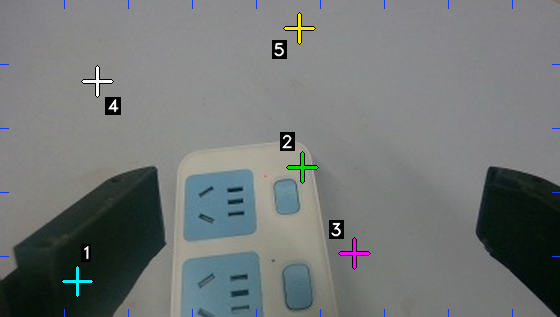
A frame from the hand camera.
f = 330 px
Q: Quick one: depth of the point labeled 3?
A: 6.8 inches
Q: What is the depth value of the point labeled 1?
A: 2.4 inches
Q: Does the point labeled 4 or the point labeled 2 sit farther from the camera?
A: the point labeled 4
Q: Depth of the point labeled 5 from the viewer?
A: 10.0 inches
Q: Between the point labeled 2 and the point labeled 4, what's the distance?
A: 6.8 inches
